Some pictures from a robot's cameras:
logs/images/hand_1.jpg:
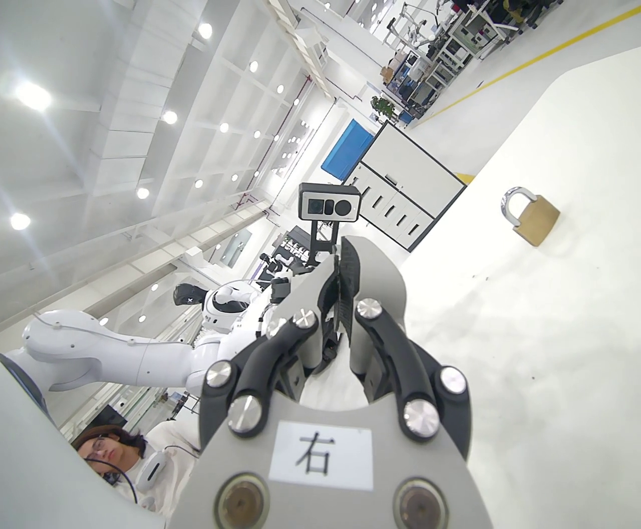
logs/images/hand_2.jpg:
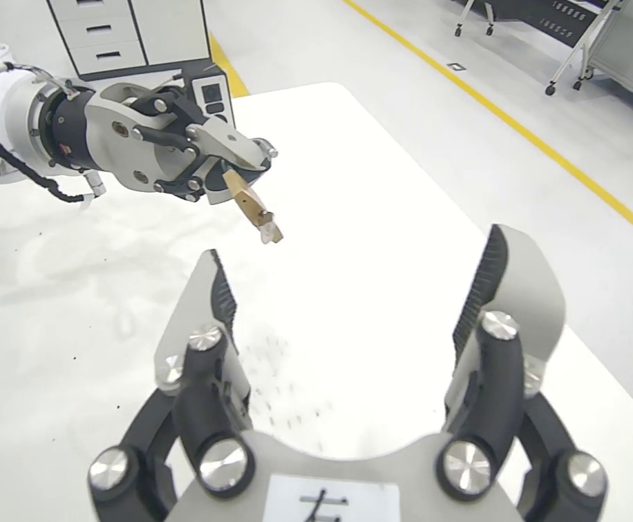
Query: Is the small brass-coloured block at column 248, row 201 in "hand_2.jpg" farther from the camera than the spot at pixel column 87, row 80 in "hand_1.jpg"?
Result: No.
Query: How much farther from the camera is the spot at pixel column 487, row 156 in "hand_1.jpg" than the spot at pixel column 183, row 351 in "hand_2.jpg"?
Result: 2.05 metres.
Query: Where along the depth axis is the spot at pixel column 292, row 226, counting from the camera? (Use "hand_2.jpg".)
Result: Approximately 0.44 metres.
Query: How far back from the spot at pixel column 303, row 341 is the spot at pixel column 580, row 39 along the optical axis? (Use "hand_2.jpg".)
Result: Approximately 1.66 metres.
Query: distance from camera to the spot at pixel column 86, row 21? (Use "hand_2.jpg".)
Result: Approximately 1.63 metres.
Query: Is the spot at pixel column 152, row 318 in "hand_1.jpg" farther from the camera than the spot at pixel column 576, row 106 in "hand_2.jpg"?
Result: Yes.
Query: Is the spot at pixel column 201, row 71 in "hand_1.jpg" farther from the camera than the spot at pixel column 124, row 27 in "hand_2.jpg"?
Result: Yes.
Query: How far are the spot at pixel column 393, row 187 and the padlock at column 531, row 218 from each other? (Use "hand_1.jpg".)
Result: Approximately 1.88 metres.
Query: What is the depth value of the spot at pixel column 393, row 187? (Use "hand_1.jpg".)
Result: Approximately 2.03 metres.
